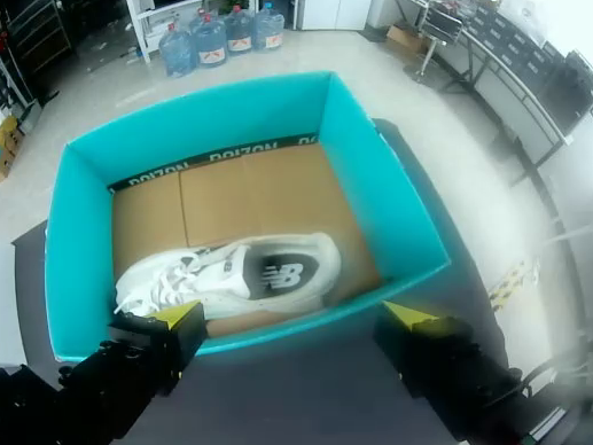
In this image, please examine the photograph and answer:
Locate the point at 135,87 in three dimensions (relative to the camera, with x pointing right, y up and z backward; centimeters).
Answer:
(-145.5, 121.3, -158.4)

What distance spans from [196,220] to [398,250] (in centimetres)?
28.8

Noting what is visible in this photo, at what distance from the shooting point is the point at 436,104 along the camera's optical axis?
68.59 inches

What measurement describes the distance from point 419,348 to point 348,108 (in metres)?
0.294

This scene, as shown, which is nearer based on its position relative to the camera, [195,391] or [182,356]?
[182,356]

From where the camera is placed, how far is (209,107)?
281 millimetres

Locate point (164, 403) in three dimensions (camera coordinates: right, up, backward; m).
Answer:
(-0.189, -0.263, -0.238)

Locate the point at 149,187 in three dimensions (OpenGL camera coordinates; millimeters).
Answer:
(-251, 59, -358)

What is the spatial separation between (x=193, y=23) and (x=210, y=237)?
2.168 metres

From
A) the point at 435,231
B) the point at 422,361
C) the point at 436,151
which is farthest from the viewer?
the point at 436,151

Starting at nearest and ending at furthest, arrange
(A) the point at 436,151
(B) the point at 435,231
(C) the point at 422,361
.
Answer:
(C) the point at 422,361, (B) the point at 435,231, (A) the point at 436,151

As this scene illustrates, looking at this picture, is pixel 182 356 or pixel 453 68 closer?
pixel 182 356

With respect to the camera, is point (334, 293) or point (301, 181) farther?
point (301, 181)

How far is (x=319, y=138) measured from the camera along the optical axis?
409mm

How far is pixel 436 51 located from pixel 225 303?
3.401m

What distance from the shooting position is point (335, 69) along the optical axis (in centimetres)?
177.7

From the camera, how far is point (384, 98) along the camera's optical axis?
1.676m

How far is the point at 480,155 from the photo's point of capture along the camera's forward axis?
1557mm

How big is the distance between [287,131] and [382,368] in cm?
39.4

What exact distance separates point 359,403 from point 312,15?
2.976m

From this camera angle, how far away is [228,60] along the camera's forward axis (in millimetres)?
1742

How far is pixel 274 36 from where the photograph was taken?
1694 mm

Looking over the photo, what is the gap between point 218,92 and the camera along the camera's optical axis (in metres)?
0.265
